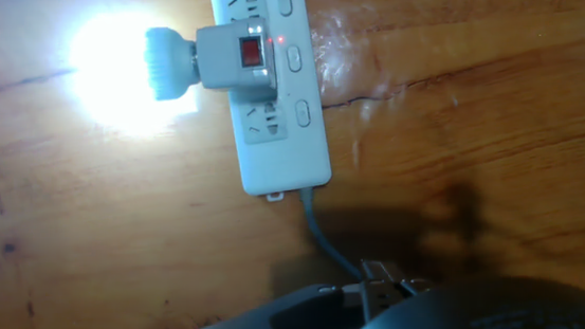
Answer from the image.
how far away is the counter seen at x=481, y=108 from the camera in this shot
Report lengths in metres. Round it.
0.39 m, roughly.
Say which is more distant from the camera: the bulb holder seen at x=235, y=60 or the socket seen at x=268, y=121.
Looks like the socket.
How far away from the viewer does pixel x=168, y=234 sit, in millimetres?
I'd estimate 409 mm.
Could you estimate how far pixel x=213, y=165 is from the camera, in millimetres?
I'd say 404 mm.
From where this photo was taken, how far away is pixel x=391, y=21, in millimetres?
I'd estimate 389 mm.
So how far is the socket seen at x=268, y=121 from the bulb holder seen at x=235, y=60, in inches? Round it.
It comes to 3 in.
